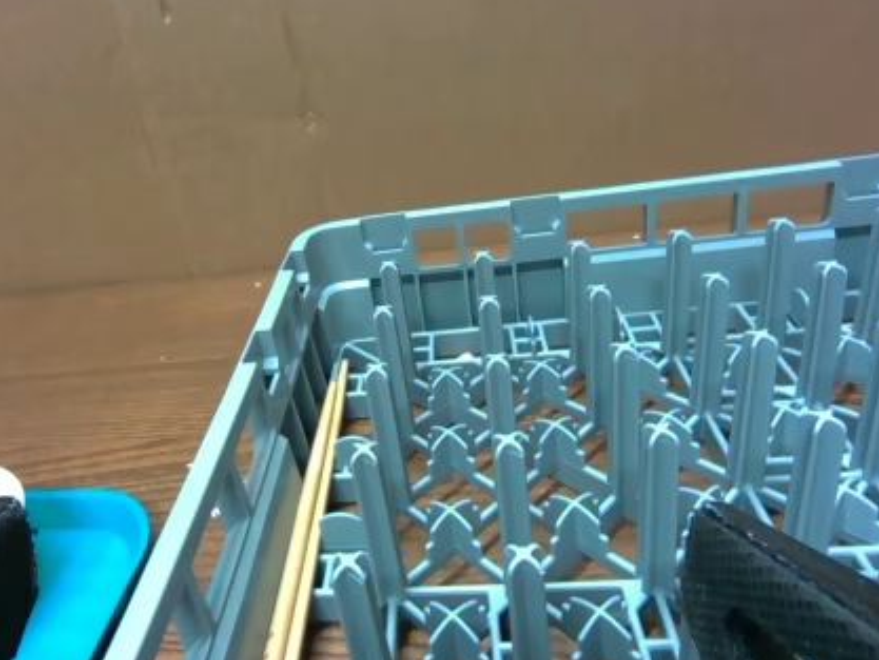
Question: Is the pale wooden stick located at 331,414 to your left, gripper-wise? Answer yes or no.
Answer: Yes.

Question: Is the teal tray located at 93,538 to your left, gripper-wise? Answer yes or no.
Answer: Yes.

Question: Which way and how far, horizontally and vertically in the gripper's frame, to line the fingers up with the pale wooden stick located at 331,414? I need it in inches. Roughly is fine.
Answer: Left 1 inch and down 6 inches.

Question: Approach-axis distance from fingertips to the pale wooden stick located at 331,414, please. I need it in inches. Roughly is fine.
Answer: Approx. 10 inches.

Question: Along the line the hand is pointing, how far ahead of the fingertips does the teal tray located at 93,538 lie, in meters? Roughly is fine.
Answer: Approx. 0.21 meters.

